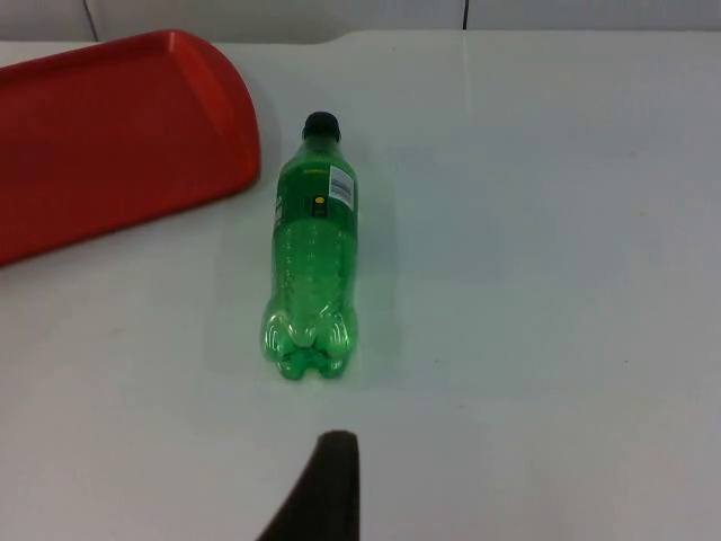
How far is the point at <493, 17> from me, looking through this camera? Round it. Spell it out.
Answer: Twenty-eight inches.
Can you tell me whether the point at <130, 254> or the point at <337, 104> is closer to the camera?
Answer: The point at <130, 254>.
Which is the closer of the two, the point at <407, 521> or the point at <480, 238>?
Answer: The point at <407, 521>.
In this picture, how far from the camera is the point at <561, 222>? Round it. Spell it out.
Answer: Twenty-two inches.
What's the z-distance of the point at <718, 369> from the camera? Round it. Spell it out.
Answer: Eighteen inches.
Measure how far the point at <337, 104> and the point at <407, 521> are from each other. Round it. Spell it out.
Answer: Sixteen inches.
